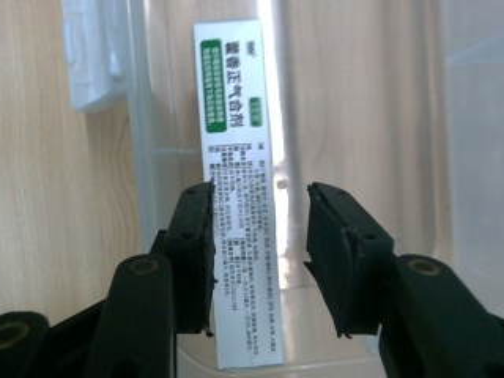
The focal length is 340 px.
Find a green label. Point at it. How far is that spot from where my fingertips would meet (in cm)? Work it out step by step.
Where the fingertips would meet: at (259, 208), depth ≈ 11.2 cm
Green label: at (211, 46), depth ≈ 13.3 cm
Ahead = object depth − fingertip depth = 13.3 − 11.2 = 2.1 cm
Right of the fingertips ≈ -1.7 cm
Down from the fingertips ≈ -6.2 cm
Total distance = √(ahead² + right² + down²) = √(2.1² + (-1.7)² + (-6.2)²) = 6.8 cm
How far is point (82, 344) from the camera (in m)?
0.064
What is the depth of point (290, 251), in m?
0.235
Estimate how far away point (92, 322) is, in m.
0.065
